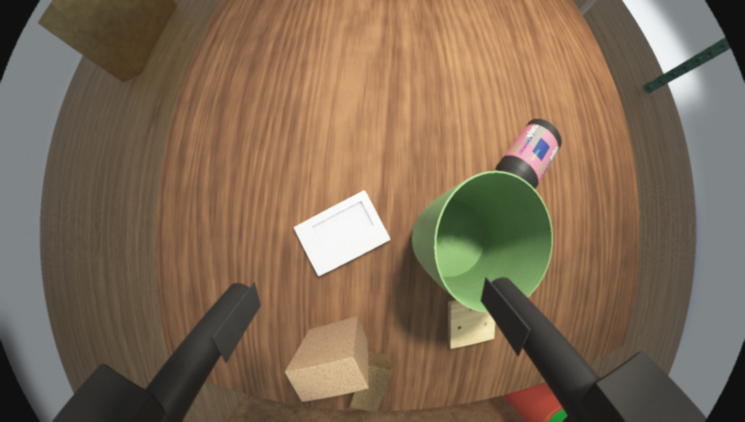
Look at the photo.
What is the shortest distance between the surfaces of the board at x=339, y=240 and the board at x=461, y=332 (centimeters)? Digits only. 11.0
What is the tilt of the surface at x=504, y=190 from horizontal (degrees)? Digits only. 88
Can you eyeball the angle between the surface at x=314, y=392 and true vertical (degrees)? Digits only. 90
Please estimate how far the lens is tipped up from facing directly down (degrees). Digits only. 5
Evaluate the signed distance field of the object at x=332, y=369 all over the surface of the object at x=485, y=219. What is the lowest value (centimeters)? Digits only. 9.4
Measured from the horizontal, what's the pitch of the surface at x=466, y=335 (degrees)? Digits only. 0
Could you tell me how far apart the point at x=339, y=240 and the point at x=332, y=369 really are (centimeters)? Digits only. 14.8
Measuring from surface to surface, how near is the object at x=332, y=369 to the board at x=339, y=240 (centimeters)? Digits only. 6.3
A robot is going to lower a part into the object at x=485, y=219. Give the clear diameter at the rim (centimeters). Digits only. 10.9
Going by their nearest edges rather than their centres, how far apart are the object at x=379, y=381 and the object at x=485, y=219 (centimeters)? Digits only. 11.7
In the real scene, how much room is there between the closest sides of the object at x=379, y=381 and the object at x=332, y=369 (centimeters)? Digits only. 1.1
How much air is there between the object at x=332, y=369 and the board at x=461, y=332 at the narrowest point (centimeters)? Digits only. 10.5
